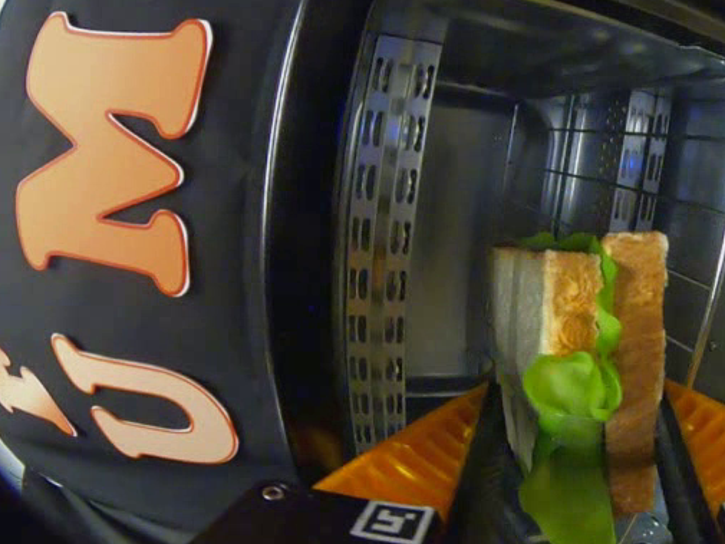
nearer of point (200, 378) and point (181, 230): point (181, 230)
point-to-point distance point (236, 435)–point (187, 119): 53.0 centimetres
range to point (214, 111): 51.0 centimetres
